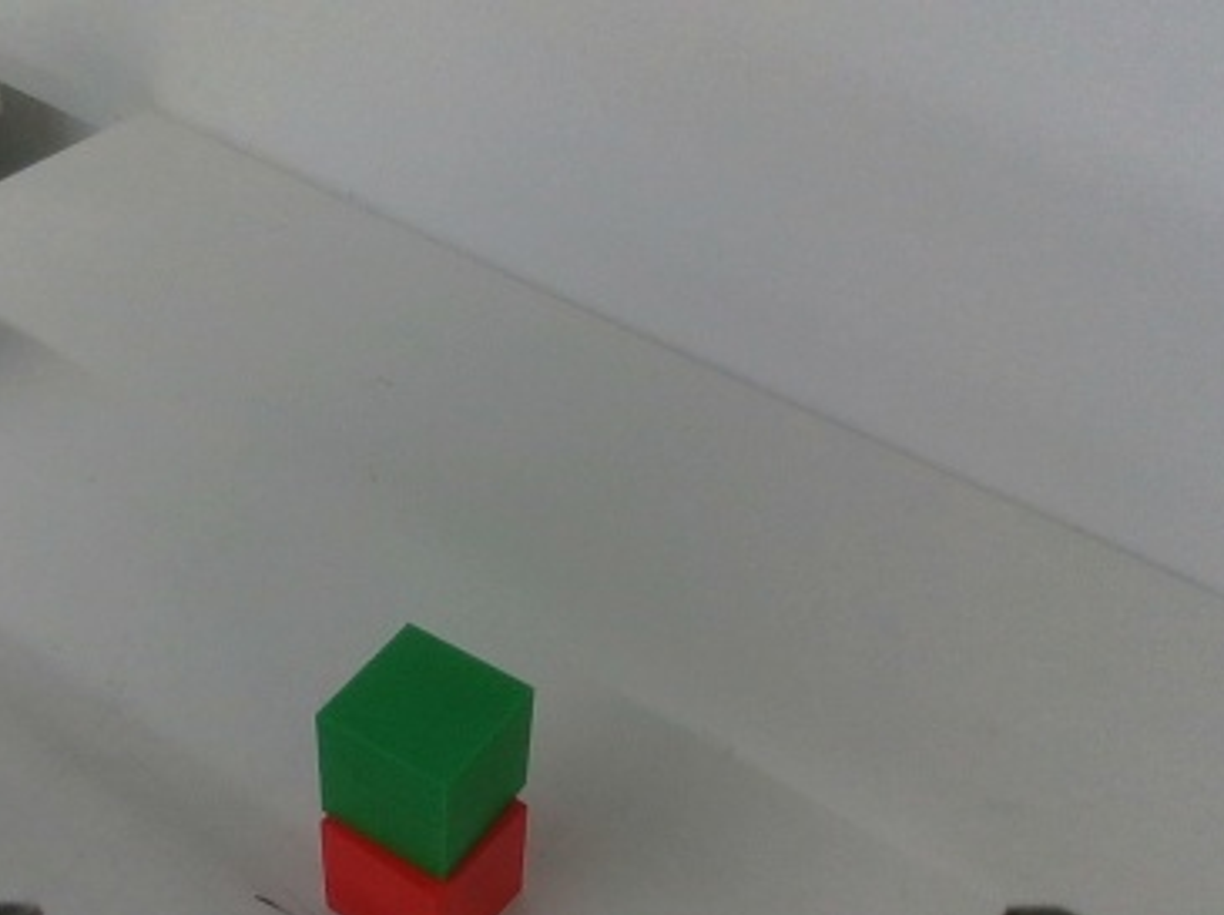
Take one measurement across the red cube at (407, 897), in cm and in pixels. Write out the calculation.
Real size: about 6.6 cm
Opposite edges: (330, 904), (521, 887)
Size in the image = sqrt((521 - 330)^2 + (904 - 887)^2) = 192 px
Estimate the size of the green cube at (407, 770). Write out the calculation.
Real size: about 6.7 cm
Opposite edges: (367, 836), (474, 663)
Size in the image = sqrt((474 - 367)^2 + (836 - 663)^2) = 203 px
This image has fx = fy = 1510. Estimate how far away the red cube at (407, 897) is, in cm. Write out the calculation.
Depth = focal length * real size / size in the image = 1510 * 6.6 / 192 = 51.9 cm
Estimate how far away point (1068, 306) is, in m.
0.632
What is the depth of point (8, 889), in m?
0.540
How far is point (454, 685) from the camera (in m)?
0.464
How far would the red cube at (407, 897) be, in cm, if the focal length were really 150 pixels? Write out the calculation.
Depth = focal length * real size / size in the image = 150 * 6.6 / 192 = 5.2 cm
